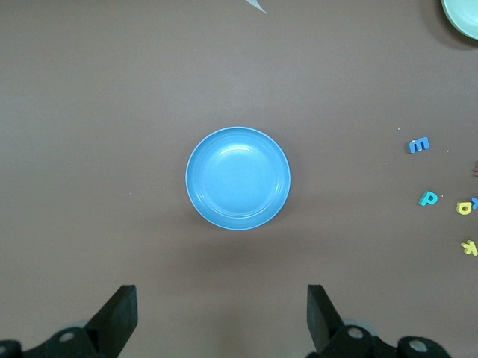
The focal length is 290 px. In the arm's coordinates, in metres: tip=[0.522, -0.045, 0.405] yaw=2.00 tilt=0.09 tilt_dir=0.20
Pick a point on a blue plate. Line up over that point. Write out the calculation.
Blue plate: pixel (237, 171)
Going straight down, the gripper lands at: (240, 178)
Error right in the image: about -0.004 m
Error up in the image: about 0.014 m
Image right, in the arm's axes = (cos(yaw), sin(yaw)) = (cos(2.00), sin(2.00)) = (-0.416, 0.909)
Image up, in the arm's axes = (-sin(yaw), cos(yaw)) = (-0.909, -0.416)
Move = error right * image right + error up * image up = -0.004 * (-0.416, 0.909) + 0.014 * (-0.909, -0.416) = (-0.011, -0.009) m
New position = tip + move = (0.522, -0.045) + (-0.011, -0.009) = (0.511, -0.054) m
Distance to move = sqrt((-0.011)^2 + (-0.009)^2) = 0.014 m
Already lined up (within 0.02 m)? 0.014 < 0.02, so yes
